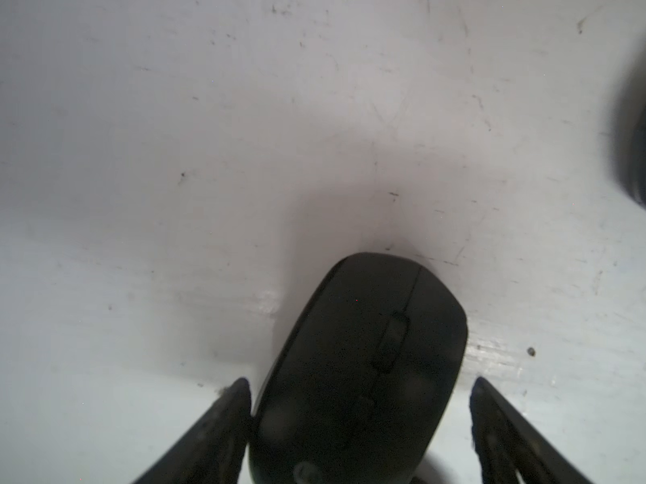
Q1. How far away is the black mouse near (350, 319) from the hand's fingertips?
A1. Approximately 2.9 centimetres

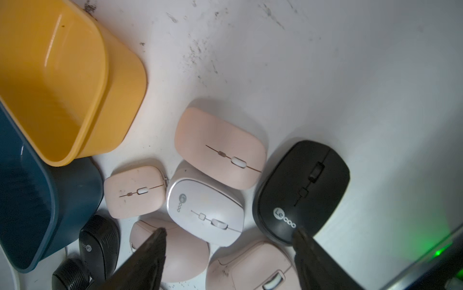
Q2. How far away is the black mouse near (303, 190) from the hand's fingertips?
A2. Approximately 7.3 centimetres

